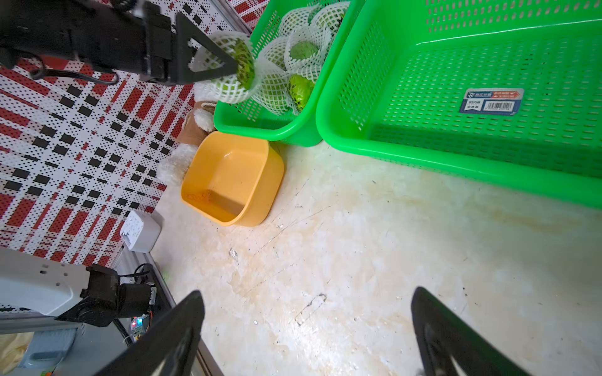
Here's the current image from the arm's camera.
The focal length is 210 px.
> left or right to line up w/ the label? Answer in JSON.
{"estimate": "right"}
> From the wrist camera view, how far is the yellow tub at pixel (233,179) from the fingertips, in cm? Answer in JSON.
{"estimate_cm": 42.5}
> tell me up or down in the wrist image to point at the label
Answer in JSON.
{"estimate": "up"}
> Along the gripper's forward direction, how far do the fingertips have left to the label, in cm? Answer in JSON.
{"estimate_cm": 20.4}
